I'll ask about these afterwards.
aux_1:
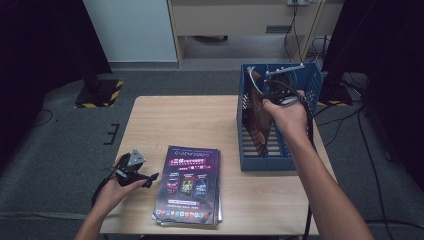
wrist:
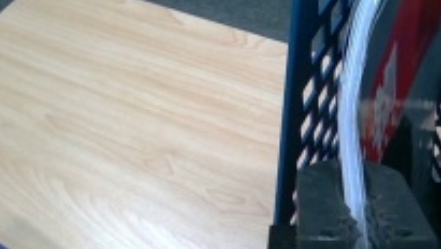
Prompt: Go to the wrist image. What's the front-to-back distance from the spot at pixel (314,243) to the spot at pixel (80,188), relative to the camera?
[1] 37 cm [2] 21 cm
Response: 1

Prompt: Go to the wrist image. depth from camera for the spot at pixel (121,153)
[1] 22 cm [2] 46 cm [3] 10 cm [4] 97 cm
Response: 2

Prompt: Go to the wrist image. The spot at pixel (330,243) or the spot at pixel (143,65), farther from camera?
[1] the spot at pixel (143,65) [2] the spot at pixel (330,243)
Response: 1

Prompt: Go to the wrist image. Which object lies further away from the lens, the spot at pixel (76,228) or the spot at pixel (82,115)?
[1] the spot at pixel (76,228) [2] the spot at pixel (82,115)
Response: 2

